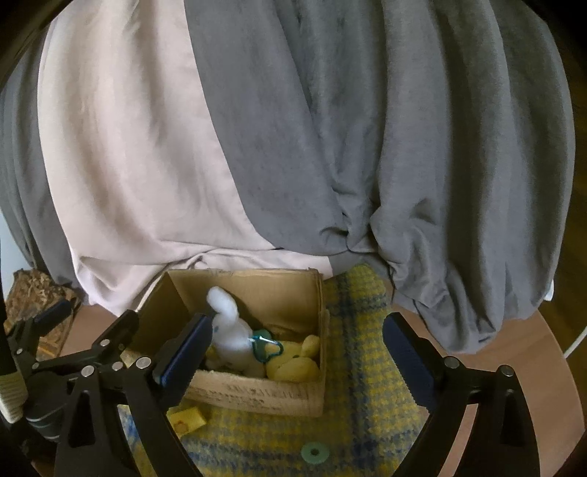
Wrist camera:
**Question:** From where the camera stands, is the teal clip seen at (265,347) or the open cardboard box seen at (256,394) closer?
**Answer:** the open cardboard box

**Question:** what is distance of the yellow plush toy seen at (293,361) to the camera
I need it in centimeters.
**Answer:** about 23.8 cm

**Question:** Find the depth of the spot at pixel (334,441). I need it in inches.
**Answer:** about 8.5 in

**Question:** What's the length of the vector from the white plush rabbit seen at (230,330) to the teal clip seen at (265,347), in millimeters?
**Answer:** about 50 mm

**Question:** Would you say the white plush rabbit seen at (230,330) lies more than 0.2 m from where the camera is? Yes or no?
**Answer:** yes

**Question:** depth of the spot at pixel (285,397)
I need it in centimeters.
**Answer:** about 18.5 cm

